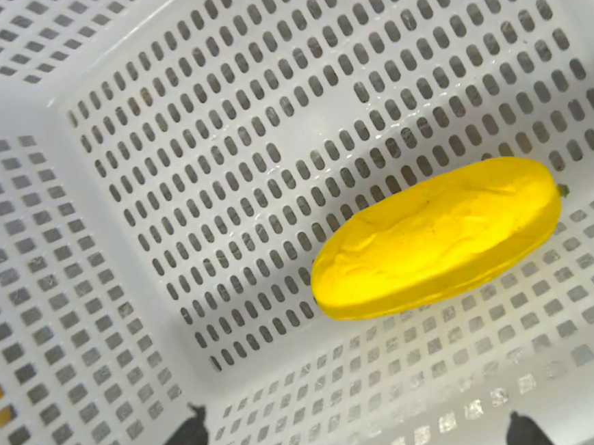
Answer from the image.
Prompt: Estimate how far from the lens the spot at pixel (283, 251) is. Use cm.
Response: Roughly 26.9 cm.

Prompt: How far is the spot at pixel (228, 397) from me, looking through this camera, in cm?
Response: Roughly 29.3 cm.

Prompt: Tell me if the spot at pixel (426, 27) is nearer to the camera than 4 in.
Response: No.

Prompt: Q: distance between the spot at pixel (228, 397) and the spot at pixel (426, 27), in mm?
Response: Roughly 228 mm.

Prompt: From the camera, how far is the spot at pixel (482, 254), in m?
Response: Roughly 0.188 m.

